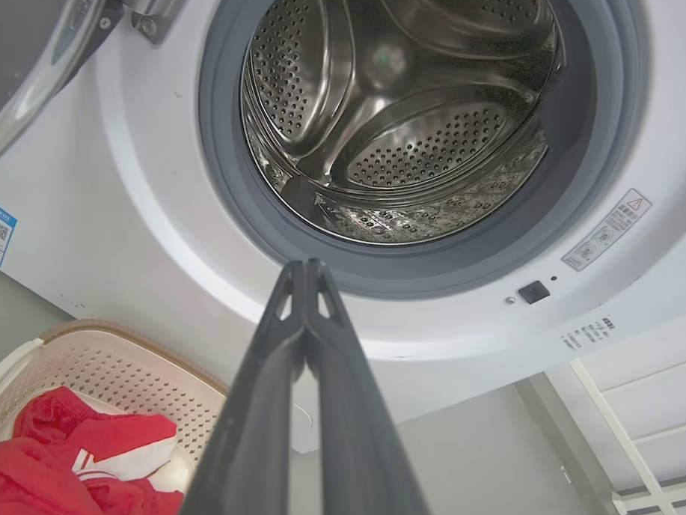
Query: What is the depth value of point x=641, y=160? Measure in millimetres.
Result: 298 mm
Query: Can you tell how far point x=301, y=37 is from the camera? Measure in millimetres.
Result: 609 mm
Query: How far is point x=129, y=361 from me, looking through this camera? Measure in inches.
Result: 16.3 in
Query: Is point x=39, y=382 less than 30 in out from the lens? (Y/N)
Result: Y
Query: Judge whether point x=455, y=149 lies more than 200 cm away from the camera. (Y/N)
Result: N
